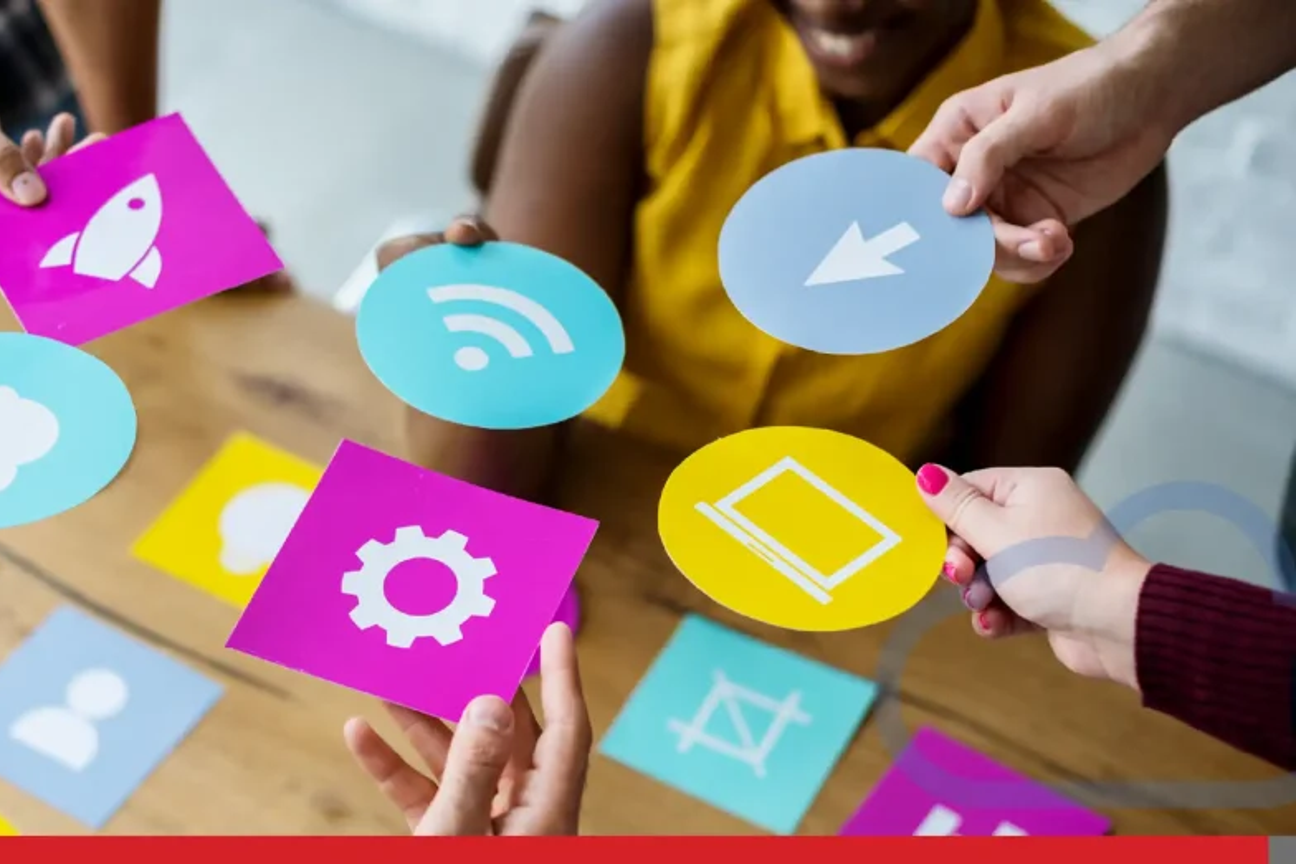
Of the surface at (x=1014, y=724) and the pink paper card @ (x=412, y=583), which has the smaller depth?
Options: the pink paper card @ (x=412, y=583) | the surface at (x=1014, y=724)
the pink paper card @ (x=412, y=583)

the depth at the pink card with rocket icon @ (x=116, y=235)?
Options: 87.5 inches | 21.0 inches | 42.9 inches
42.9 inches

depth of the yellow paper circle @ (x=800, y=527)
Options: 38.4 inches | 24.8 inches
38.4 inches

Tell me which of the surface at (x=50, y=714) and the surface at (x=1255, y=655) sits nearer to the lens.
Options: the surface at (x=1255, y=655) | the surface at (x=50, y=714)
the surface at (x=1255, y=655)

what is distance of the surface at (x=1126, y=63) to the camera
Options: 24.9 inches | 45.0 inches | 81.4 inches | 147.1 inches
45.0 inches

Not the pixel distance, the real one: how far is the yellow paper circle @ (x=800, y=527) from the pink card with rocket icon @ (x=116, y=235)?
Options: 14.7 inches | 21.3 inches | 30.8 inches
14.7 inches

